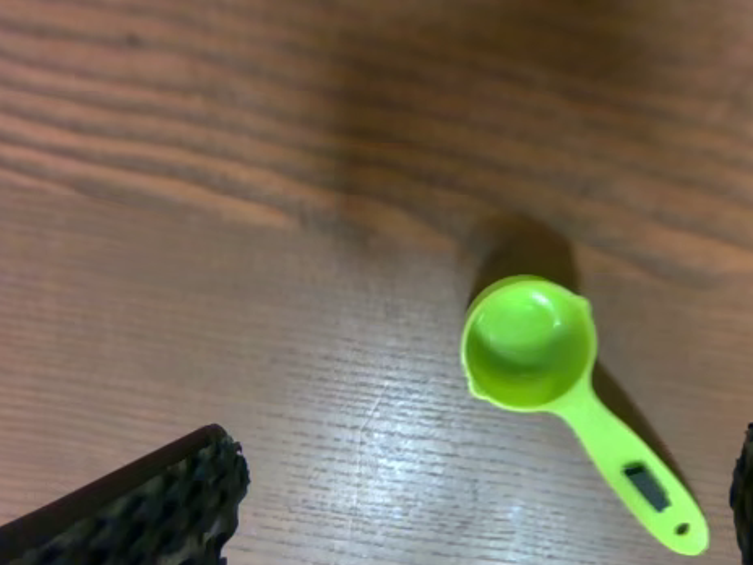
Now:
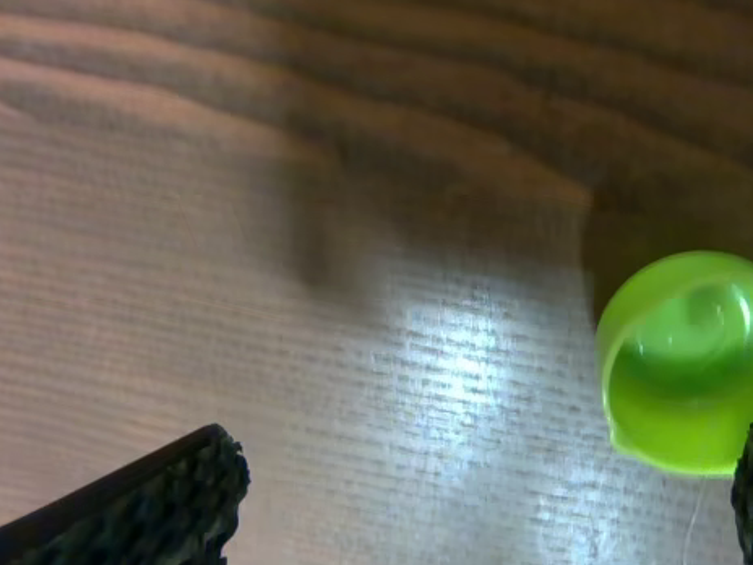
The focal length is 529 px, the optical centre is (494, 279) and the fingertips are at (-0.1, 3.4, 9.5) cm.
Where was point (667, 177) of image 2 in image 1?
[501, 232]
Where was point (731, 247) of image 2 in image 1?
[543, 274]
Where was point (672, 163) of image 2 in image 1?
[504, 224]
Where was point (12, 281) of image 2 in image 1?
[52, 311]
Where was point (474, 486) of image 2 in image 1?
[389, 451]
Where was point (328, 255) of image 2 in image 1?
[289, 286]
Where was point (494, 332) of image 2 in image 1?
[400, 335]
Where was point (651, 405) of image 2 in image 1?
[499, 375]
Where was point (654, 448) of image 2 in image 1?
[498, 397]
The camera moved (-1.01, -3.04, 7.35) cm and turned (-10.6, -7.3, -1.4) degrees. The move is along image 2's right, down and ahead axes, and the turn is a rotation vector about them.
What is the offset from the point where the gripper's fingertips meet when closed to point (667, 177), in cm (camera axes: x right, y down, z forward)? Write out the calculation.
Match in image 1: (501, 232)
Lens distortion: small
Corrected for the turn = (501, 232) rotated by (10.6, 7.3, 1.4) degrees = (573, 130)
Disparity in x = 573 - 667 = -94 px
Pixels from centre = 573 - 494 = 79 px
Depth = (focal length · move right - pixels from centre · move ahead) / disparity = (529 · (-1.01) - 79 · 7.35) / (-94) = (-534.29 - 580.65) / (-94) = -1114.94 / (-94) = 11.9 cm
Right of the camera = (x - centre x) · depth / focal length = (667 - 494) · 11.9 / 529 = 3.9 cm
Down from the camera = (y - centre y) · depth / focal length = (177 - 279) · 11.9 / 529 = -2.3 cm
Offset = (right, down, depth) - fingertips = (3.9, -2.3, 11.9) - (-0.1, 3.4, 9.5) = (4.0, -5.7, 2.4) cm
Between the fingers? no
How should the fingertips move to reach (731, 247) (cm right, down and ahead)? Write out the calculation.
Match in image 1: (543, 274)
Lens distortion: small
Corrected for the turn = (543, 274) rotated by (10.6, 7.3, 1.4) degrees = (615, 176)
Disparity in x = 615 - 731 = -116 px
Pixels from centre = 615 - 494 = 121 px
Depth = (focal length · move right - pixels from centre · move ahead) / disparity = (529 · (-1.01) - 121 · 7.35) / (-116) = (-534.29 - 889.35) / (-116) = -1423.64 / (-116) = 12.3 cm
Right of the camera = (x - centre x) · depth / focal length = (731 - 494) · 12.3 / 529 = 5.5 cm
Down from the camera = (y - centre y) · depth / focal length = (247 - 279) · 12.3 / 529 = -0.7 cm
Offset = (right, down, depth) - fingertips = (5.5, -0.7, 12.3) - (-0.1, 3.4, 9.5) = (5.6, -4.1, 2.8) cm
Between the fingers? no
